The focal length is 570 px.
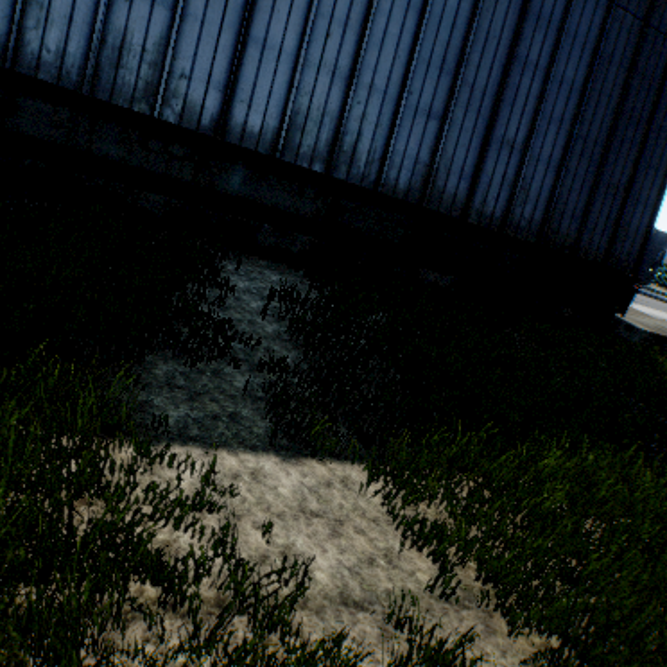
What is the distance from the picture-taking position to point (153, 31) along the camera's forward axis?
38.5ft

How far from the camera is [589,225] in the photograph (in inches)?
722

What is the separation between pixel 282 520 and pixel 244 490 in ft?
1.49

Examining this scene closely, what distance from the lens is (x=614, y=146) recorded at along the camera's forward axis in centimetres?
1806

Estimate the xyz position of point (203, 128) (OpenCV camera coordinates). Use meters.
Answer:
(-2.96, -4.61, 12.62)

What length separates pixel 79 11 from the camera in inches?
436

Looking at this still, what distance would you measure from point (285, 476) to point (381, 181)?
35.0 feet

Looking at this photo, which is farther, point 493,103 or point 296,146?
point 493,103

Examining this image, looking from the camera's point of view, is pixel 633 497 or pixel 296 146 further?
pixel 296 146

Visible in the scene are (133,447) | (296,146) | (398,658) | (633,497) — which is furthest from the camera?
(296,146)

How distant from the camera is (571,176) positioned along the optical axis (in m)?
17.6

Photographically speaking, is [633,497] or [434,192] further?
[434,192]

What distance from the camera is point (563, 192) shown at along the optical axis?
17.6m

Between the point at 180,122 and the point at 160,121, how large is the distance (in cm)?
53

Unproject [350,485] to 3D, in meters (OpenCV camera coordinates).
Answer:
(0.15, 1.55, 5.92)

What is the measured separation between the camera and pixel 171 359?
6.97 meters

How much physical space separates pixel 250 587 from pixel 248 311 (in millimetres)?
5975

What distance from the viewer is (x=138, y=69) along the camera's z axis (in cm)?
1178

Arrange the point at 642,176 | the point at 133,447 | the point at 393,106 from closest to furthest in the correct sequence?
the point at 133,447, the point at 393,106, the point at 642,176

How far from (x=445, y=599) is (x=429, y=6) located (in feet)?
46.0

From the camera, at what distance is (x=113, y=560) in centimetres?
355

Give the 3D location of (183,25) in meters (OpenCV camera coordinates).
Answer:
(-3.25, -6.59, 11.98)

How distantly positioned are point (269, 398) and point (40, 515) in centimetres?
332
